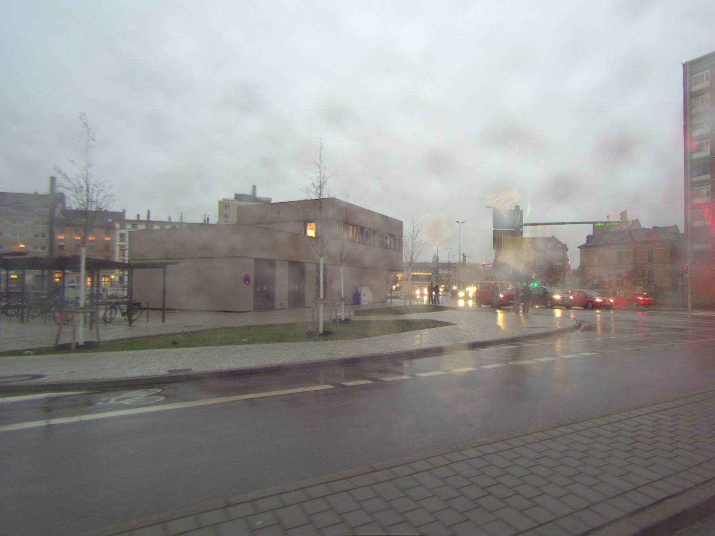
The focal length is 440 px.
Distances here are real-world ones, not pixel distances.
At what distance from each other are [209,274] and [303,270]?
6.27 m

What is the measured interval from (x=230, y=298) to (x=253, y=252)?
272 cm

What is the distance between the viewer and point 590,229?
189 feet

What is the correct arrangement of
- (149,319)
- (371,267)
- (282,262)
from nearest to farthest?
(149,319) → (282,262) → (371,267)

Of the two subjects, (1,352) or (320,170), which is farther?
(320,170)

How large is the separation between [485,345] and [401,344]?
2096 millimetres

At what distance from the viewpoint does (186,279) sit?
25.7 metres

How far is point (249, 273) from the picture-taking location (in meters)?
24.2

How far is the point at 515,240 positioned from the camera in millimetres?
25724

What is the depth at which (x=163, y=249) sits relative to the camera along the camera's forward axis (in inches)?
1047

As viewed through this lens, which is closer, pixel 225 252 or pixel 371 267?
pixel 225 252

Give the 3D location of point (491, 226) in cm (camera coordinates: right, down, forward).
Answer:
(814, -240, 2609)

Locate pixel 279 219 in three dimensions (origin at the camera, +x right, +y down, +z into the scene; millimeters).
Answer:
(-5950, -3546, 34160)

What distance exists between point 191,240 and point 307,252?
23.4 ft

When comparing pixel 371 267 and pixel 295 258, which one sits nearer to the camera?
pixel 295 258

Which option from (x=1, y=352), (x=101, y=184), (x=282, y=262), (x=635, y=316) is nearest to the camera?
(x=1, y=352)

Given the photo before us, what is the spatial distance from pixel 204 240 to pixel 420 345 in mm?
18386

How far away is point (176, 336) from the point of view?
1475 centimetres

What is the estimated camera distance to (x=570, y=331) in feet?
44.4

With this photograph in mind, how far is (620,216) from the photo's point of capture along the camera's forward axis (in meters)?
27.6

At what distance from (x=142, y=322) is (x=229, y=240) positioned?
7.21 meters

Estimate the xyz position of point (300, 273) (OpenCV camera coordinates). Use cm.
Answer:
(-363, 33, 2893)

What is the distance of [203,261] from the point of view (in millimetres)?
25124
